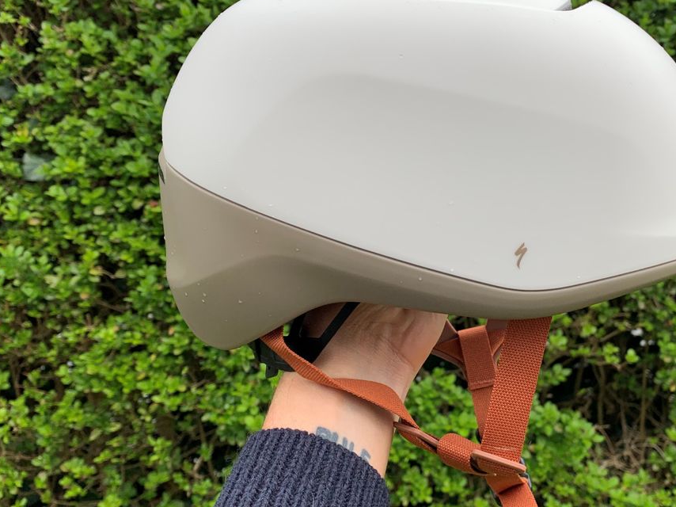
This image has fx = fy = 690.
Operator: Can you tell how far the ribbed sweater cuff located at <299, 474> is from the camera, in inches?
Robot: roughly 13.7 in
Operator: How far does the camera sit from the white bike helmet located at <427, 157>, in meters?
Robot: roughly 0.337 m
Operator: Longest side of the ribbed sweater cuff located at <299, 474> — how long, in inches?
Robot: roughly 3.1 in
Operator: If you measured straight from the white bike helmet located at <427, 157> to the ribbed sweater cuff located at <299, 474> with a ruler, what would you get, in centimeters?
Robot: roughly 17.3 cm
